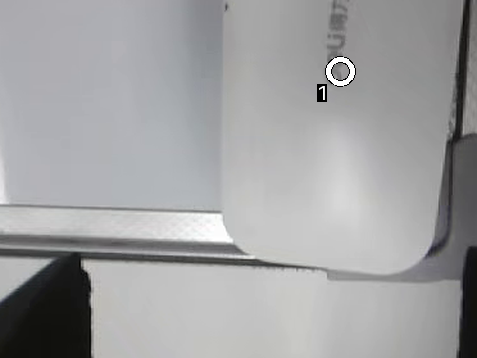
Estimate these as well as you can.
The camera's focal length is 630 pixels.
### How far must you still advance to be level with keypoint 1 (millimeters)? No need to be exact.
66 millimeters

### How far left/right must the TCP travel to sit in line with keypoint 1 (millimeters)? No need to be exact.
right by 20 millimeters

